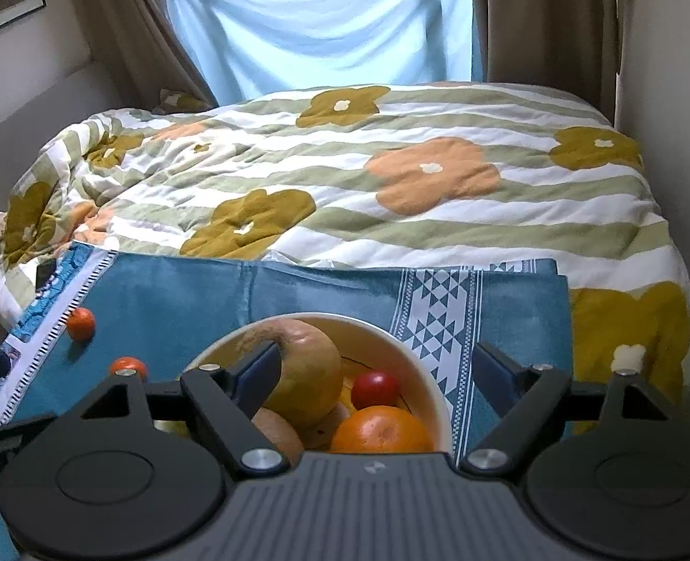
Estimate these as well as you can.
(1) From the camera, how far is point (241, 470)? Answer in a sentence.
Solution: I'd say 5.8 cm.
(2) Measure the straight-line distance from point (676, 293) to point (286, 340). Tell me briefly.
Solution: Best guess: 54.5 cm.
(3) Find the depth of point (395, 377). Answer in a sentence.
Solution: The camera is 24.9 cm from point (395, 377).
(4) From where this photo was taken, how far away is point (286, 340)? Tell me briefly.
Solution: 23.2 cm, roughly.
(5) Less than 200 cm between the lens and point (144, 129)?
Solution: yes
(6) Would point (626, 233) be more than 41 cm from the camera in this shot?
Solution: yes
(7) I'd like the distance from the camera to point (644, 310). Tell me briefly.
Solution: Maybe 41.4 cm.
